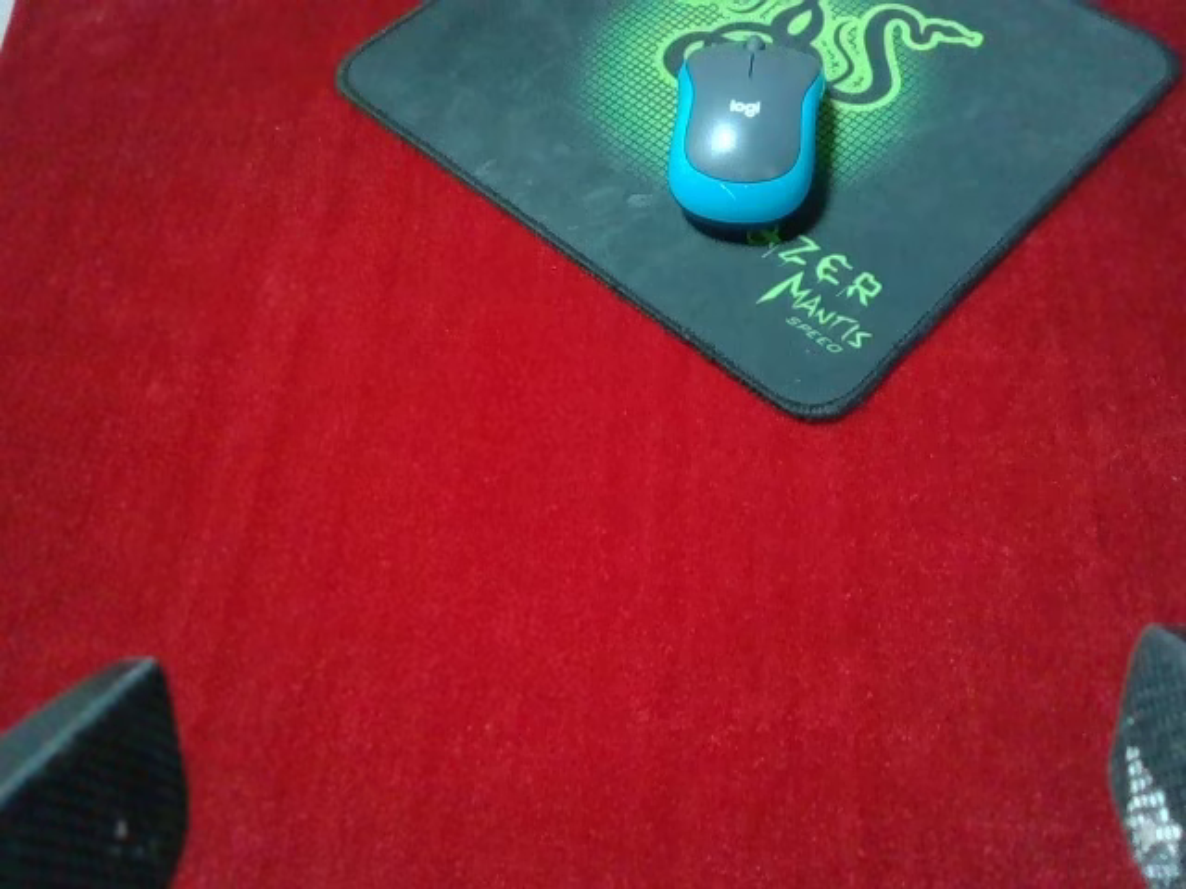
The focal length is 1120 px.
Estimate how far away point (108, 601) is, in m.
0.372
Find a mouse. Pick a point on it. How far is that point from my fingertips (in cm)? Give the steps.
Where the fingertips would meet: at (634, 725), depth ≈ 12.4 cm
Mouse: at (751, 93), depth ≈ 42.3 cm
Ahead = object depth - fingertip depth = 42.3 - 12.4 = 29.9 cm
Right of the fingertips ≈ 5.2 cm
Down from the fingertips ≈ -16.4 cm
Distance = √(ahead² + right² + down²) = √(29.9² + 5.2² + (-16.4)²) = 34.5 cm
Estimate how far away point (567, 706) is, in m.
0.349
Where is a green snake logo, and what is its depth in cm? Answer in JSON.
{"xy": [855, 47], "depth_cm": 48.5}
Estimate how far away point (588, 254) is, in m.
0.437
